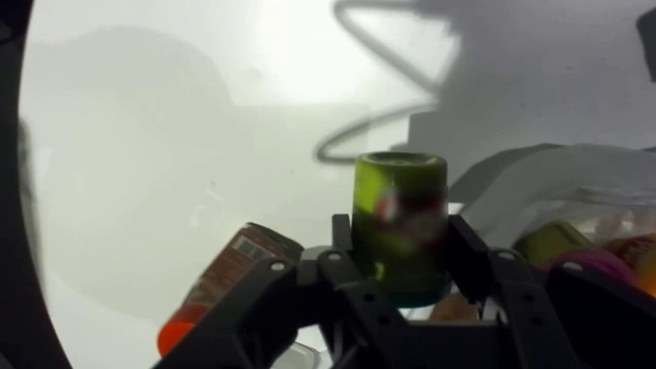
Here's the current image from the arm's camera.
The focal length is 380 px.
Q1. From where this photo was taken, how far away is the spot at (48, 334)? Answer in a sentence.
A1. Along the camera's viewing axis, the spot at (48, 334) is 0.409 m out.

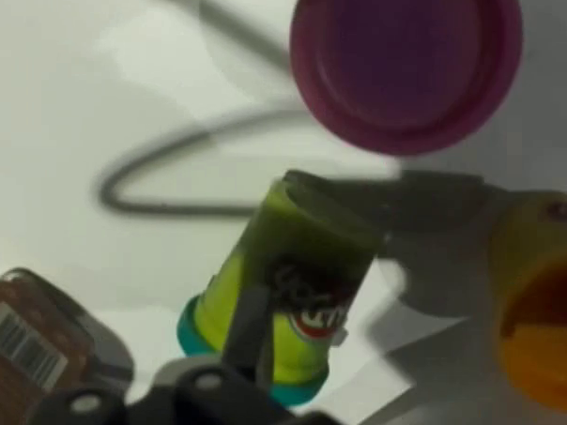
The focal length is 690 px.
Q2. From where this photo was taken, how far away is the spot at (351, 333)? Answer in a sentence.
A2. Along the camera's viewing axis, the spot at (351, 333) is 0.249 m out.

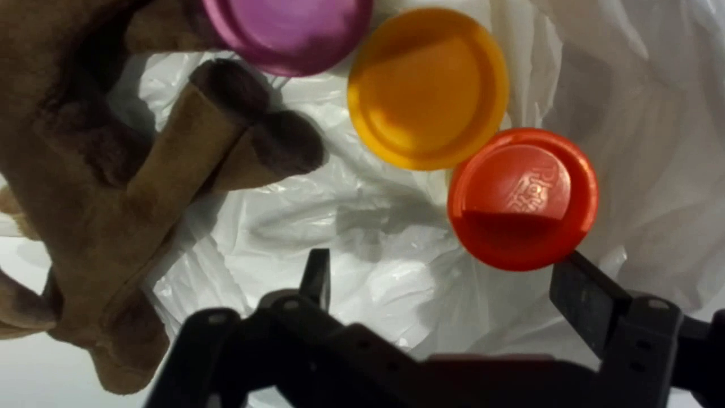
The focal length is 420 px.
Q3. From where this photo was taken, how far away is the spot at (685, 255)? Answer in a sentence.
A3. Along the camera's viewing axis, the spot at (685, 255) is 0.152 m out.

